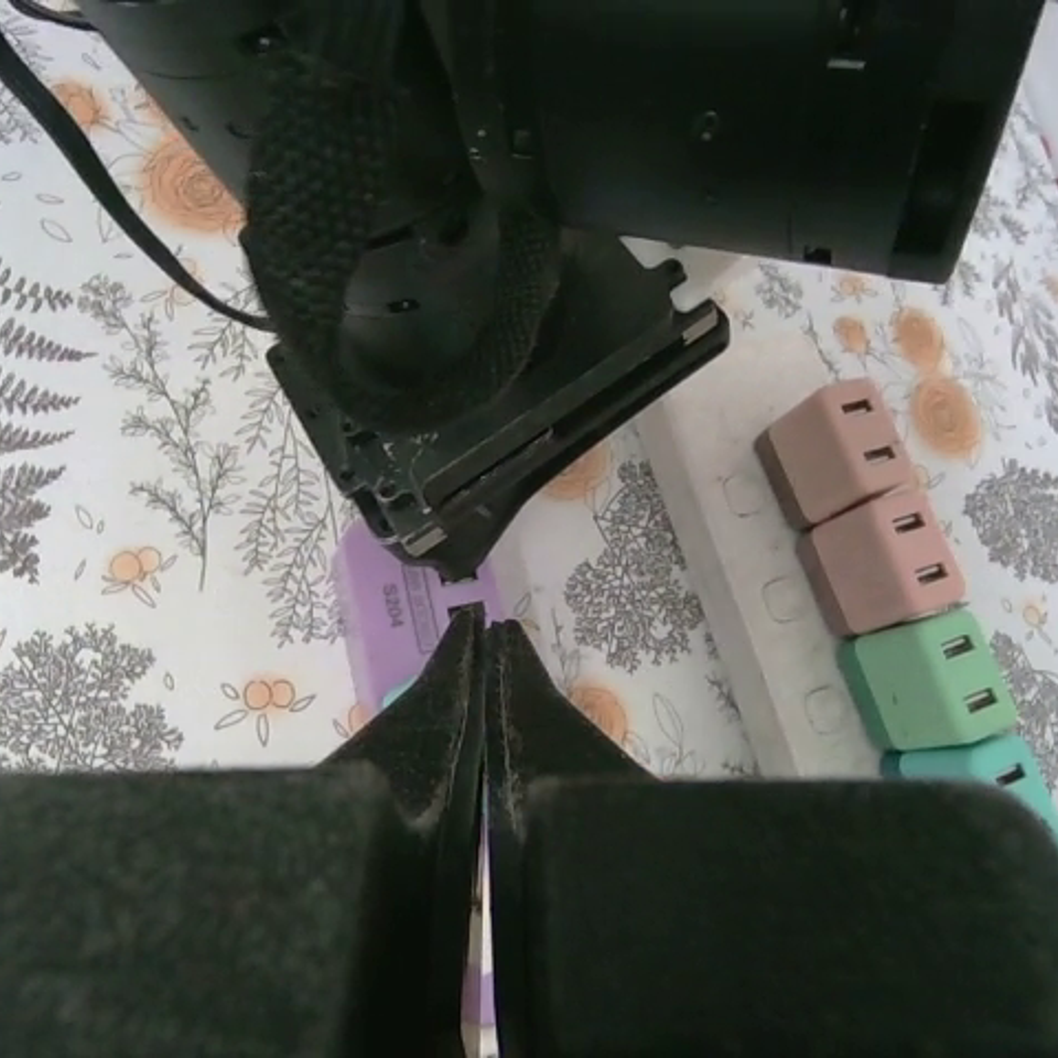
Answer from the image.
Operator: is the plug at (924, 682) thinner than 2 cm across
Robot: Nope
Operator: Q: distance between the white power strip at (699, 430) and the plug at (924, 682)?
Robot: 11.8 cm
